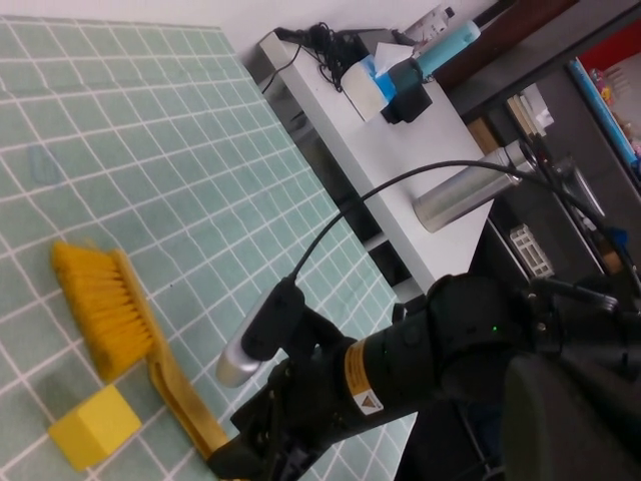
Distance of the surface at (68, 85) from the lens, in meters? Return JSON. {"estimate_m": 0.659}
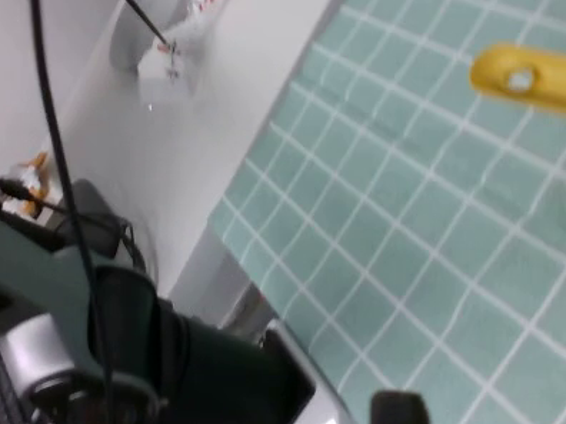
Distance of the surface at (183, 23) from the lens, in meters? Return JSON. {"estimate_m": 0.942}
